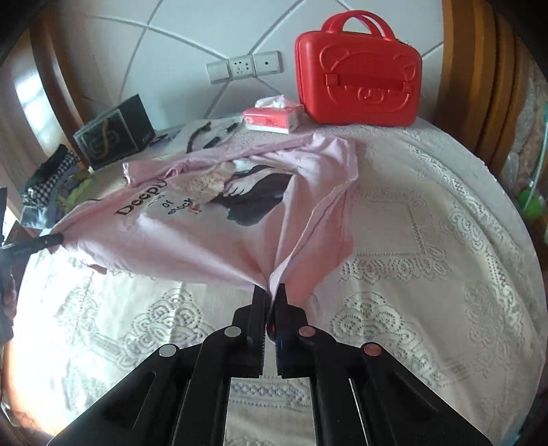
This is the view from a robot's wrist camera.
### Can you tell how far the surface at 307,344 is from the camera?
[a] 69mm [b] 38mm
[a]

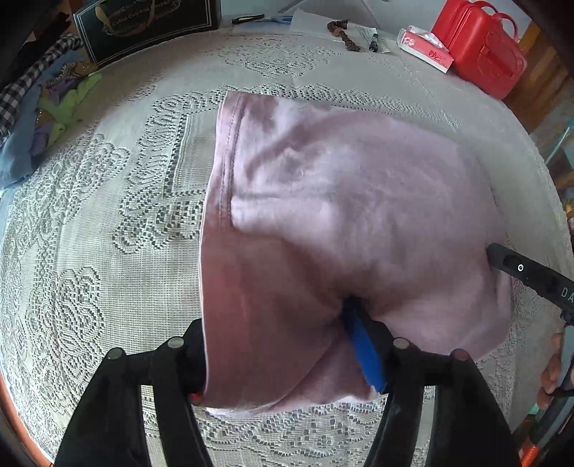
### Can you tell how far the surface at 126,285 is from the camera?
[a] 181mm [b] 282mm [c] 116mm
[c]

